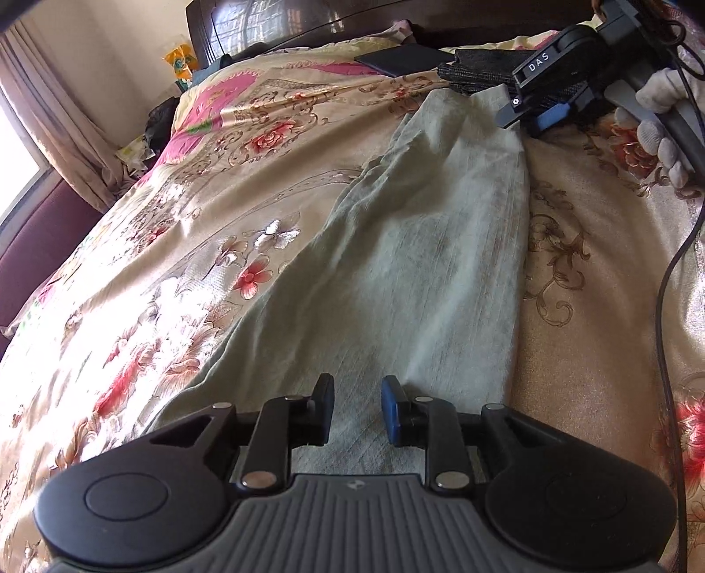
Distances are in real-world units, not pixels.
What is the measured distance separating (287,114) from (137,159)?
153.1 cm

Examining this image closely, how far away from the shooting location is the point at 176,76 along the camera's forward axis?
3.872 ft

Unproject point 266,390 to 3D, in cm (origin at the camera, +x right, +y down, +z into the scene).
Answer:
(-4.9, 4.5, 17.0)

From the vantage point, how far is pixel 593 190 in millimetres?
195

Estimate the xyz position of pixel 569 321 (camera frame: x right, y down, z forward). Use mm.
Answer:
(109, 7, 142)

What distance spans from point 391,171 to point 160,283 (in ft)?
0.929

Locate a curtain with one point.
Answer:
(57, 123)

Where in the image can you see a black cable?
[659, 311]

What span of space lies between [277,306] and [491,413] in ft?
0.476

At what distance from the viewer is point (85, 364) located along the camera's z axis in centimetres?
29.9

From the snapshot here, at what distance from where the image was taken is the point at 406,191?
23.6 centimetres

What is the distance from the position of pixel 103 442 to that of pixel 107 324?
0.179 metres

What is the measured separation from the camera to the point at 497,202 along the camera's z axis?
19.9 cm

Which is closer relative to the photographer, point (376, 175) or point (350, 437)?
point (350, 437)

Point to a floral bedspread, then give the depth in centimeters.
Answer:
(176, 264), 35.2 centimeters

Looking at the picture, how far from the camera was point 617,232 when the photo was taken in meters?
0.166

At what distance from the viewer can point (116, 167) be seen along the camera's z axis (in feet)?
4.789

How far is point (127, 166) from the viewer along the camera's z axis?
58.62 inches

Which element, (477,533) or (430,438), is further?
(430,438)

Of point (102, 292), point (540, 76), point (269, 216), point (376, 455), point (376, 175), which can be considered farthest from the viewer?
point (102, 292)

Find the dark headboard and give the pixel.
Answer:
[308, 22]
